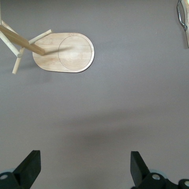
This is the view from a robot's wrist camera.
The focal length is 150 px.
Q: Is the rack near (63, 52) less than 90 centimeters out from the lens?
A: yes
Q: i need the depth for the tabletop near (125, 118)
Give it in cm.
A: The estimated depth of the tabletop near (125, 118) from the camera is 55.0 centimeters.
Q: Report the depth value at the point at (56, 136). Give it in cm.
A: In camera coordinates, the point at (56, 136) has a depth of 56.7 centimeters.
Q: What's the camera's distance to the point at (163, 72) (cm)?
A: The distance from the camera to the point at (163, 72) comes out to 53.2 centimeters.
